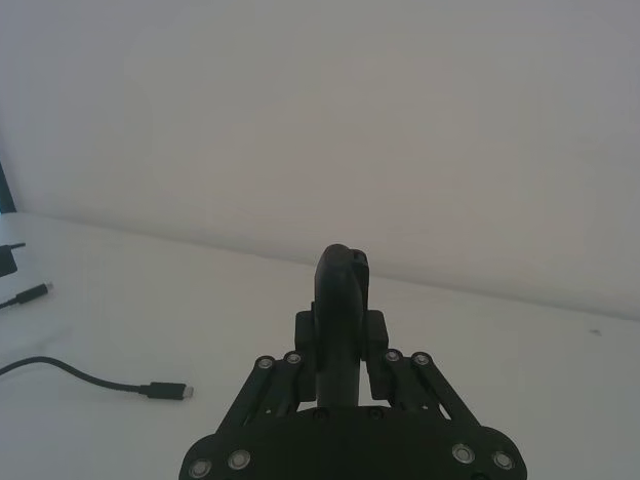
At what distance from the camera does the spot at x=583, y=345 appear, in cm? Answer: Roughly 38.2 cm.
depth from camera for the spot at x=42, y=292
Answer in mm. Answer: Depth: 443 mm.
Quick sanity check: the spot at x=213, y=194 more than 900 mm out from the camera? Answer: No.
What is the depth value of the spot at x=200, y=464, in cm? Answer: Around 9.8 cm.
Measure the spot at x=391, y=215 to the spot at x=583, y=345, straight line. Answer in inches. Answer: About 9.2 in.
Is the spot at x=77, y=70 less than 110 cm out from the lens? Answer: Yes.
